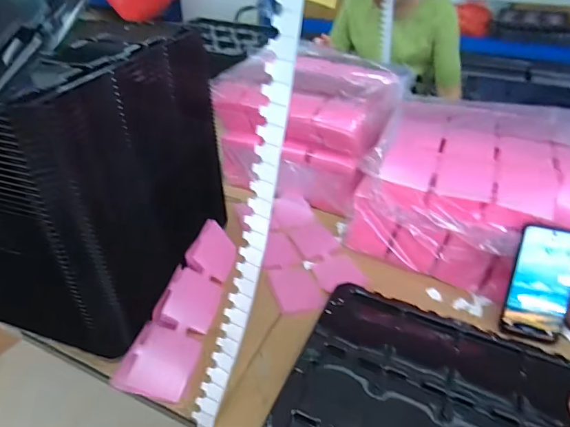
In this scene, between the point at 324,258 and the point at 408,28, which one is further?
the point at 408,28

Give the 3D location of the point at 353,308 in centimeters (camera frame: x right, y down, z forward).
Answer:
(10.1, 14.1, 61.2)

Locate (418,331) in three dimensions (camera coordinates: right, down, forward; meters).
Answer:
(0.190, 0.168, 0.590)

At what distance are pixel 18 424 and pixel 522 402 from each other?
1.288 m

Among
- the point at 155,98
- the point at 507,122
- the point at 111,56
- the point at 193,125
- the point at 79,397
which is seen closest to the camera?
the point at 111,56

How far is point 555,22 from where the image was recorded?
1914 mm

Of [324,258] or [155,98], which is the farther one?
[324,258]

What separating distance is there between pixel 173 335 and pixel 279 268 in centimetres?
21.3

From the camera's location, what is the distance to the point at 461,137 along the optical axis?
682 mm

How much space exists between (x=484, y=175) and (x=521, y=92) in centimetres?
58.1

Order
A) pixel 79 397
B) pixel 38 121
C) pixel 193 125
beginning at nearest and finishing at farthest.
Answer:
pixel 38 121, pixel 193 125, pixel 79 397

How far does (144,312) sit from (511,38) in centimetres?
218.8

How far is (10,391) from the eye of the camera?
1203mm

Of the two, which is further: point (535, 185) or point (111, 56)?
point (535, 185)

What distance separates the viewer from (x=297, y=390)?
0.520 meters

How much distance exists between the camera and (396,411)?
501 mm

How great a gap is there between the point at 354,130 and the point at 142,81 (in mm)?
363

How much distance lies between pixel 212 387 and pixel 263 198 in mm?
246

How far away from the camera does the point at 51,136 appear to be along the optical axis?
403mm

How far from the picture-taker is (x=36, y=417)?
46.59 inches

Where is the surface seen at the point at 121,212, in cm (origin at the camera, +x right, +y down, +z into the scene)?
(-20.5, -0.1, 51.9)

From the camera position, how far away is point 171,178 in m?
0.611

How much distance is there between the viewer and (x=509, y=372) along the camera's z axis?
1.762 feet
